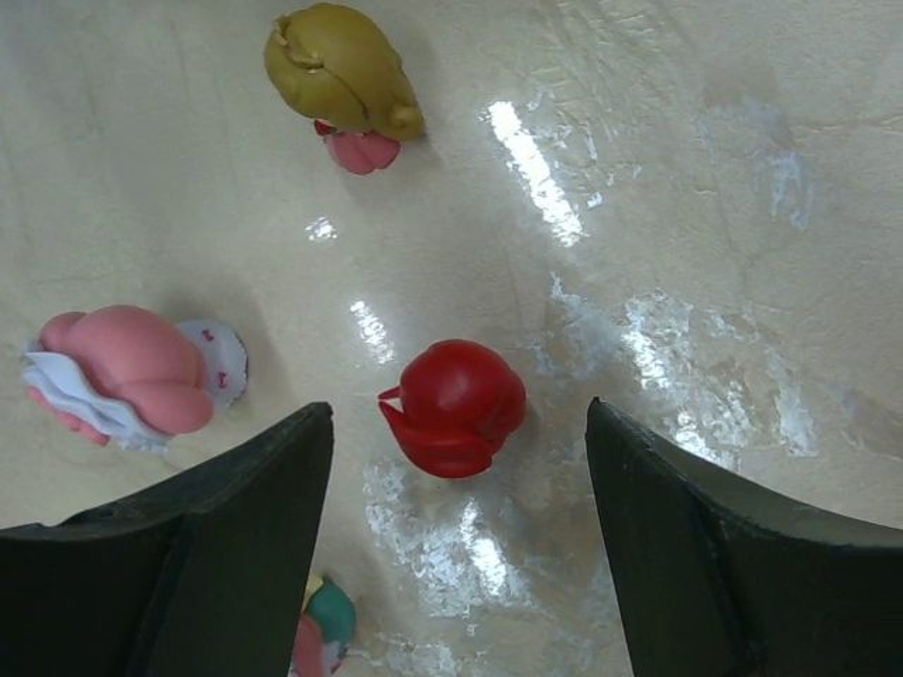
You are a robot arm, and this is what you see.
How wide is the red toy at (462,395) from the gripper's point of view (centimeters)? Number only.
3.5

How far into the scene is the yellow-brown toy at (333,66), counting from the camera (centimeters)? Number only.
15.0

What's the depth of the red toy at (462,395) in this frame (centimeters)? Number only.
13.9

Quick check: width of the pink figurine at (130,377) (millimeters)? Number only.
42

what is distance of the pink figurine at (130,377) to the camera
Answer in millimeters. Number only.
157

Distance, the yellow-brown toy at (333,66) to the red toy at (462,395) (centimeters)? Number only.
9.6

